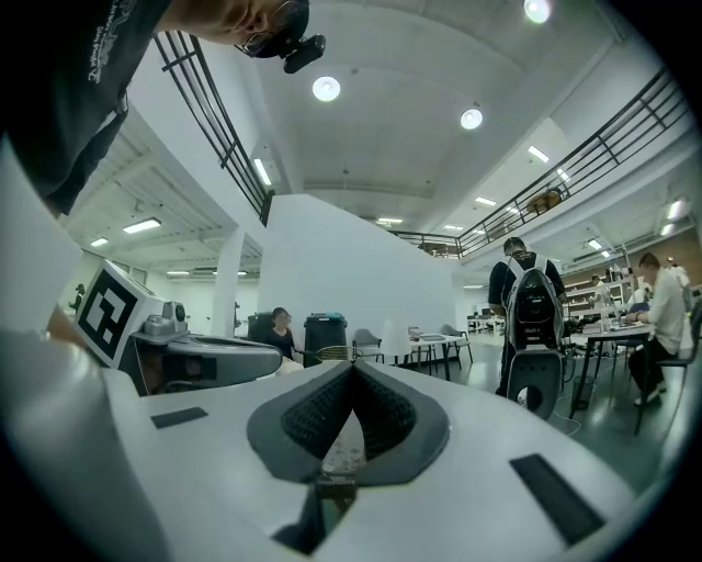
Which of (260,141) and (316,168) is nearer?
(260,141)

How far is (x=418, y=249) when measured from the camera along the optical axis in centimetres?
327.6

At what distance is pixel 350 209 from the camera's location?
728.1 cm

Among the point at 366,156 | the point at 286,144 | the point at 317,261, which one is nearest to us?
the point at 317,261

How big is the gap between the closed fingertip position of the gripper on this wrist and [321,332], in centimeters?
210.4

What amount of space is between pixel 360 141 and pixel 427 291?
15.236ft

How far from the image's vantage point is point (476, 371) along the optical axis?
230.3 cm

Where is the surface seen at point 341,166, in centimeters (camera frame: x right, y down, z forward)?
(-33.9, -393.7, 506.8)

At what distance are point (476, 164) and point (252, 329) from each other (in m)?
6.580

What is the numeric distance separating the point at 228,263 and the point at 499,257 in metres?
5.682

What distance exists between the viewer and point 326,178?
5.612m

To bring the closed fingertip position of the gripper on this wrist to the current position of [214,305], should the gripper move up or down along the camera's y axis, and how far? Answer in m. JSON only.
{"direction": "down", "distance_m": 0.290}

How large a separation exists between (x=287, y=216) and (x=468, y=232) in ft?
17.517

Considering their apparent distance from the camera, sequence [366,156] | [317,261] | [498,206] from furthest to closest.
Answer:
[498,206], [366,156], [317,261]

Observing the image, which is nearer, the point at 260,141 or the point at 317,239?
the point at 317,239

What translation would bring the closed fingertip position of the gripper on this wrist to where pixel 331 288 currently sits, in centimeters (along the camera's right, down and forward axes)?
(-34.8, 8.4, 286.0)

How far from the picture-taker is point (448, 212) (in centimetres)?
565.7

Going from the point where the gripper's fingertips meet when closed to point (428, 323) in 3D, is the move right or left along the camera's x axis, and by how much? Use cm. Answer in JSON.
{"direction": "right", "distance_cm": 149.7}

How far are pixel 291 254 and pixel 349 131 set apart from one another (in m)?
3.965

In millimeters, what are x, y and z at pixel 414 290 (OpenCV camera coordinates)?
(1213, 190, 3109)

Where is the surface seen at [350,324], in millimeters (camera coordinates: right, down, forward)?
(-19, 771, 2867)

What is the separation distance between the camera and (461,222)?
273.81 inches

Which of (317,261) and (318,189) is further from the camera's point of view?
(318,189)

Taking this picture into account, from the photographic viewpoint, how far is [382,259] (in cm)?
315.8

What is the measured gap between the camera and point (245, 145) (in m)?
2.254

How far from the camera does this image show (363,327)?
113.24 inches

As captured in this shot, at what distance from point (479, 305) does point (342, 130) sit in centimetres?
882.9
